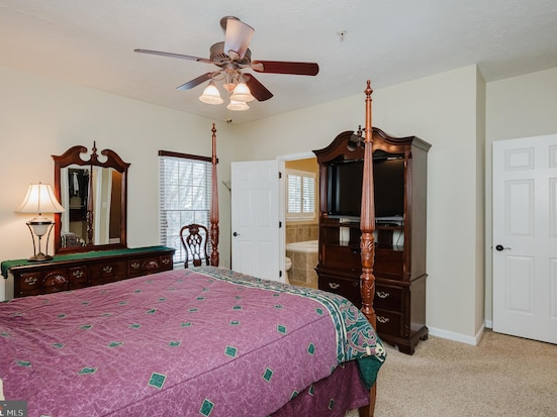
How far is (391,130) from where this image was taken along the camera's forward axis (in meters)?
3.76

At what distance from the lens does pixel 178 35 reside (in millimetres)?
2667

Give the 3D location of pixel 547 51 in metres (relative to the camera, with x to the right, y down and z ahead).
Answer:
(2.42, -1.41, 2.93)

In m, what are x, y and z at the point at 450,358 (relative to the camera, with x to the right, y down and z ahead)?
(1.53, 1.34, 2.91)

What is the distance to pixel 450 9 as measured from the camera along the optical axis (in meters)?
2.31

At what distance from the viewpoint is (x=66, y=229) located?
12.0 feet

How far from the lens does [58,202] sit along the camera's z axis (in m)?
3.50

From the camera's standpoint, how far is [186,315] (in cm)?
161

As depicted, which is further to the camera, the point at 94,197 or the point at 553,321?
the point at 94,197

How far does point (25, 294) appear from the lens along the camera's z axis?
2927 millimetres

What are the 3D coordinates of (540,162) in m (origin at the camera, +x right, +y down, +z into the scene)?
(2.63, -0.47, 3.28)

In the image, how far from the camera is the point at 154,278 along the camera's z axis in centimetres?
246

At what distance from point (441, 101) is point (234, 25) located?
2456 mm

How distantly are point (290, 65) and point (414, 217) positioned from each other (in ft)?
6.29

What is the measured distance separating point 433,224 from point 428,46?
1743mm

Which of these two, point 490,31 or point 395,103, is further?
point 395,103

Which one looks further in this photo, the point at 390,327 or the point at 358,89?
the point at 358,89

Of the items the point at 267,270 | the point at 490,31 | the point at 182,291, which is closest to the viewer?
the point at 182,291

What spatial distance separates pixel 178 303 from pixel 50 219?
8.26 feet

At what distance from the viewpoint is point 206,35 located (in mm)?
2671

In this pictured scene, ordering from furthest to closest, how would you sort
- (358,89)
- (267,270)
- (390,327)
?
(267,270) → (358,89) → (390,327)

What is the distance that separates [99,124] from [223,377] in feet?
12.1

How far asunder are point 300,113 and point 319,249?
6.63 feet
